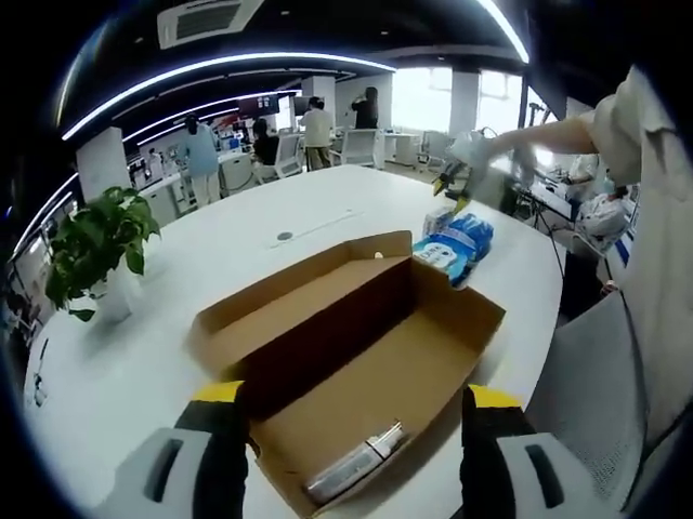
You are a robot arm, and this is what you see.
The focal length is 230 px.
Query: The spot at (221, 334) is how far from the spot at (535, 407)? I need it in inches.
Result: Straight line: 18.8 in.
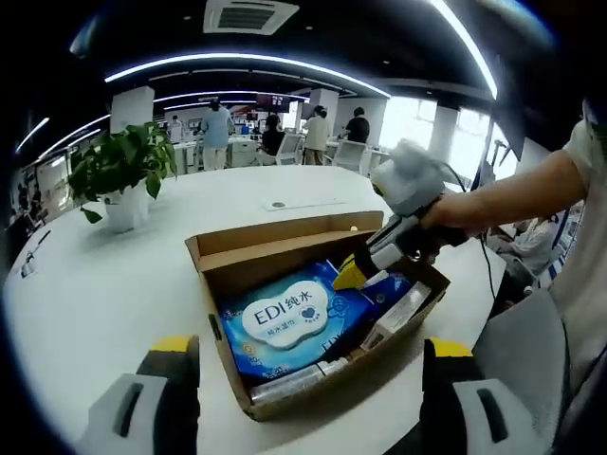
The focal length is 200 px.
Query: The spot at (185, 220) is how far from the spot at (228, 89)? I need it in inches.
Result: Straight line: 254.1 in.
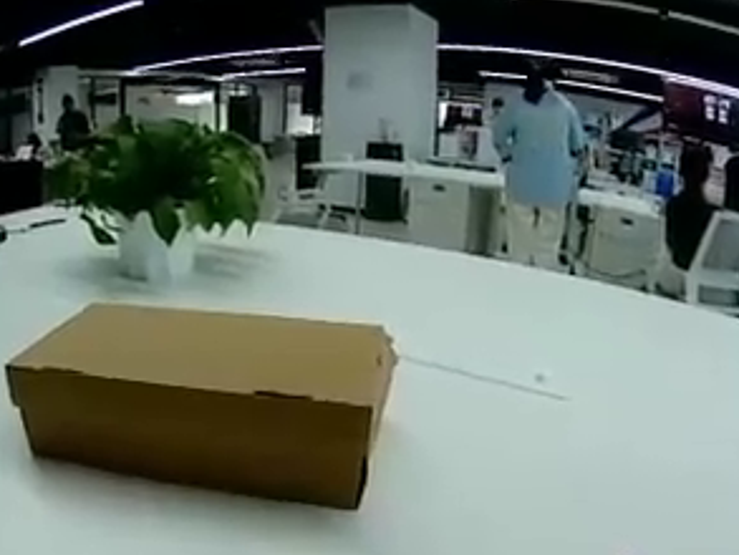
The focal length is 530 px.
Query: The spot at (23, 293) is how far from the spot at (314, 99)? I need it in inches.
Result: Straight line: 221.2 in.
